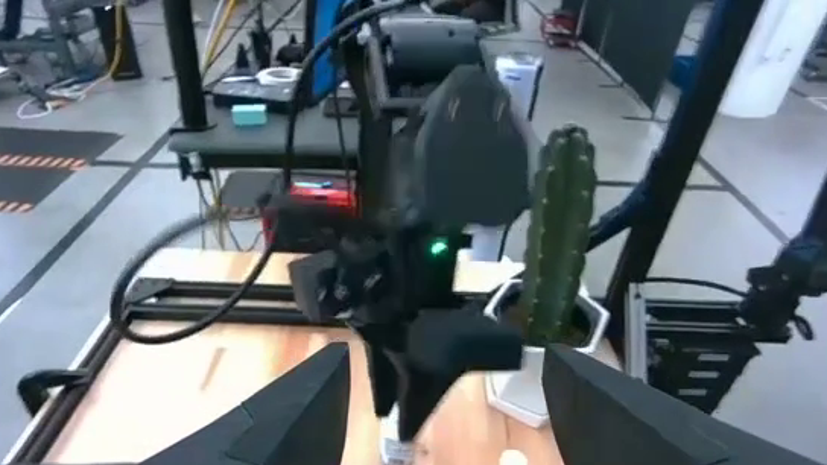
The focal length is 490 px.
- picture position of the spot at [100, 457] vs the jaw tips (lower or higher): lower
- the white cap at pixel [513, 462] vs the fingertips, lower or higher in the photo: lower
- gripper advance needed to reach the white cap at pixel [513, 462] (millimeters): 314
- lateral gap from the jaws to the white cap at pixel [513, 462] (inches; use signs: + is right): +4
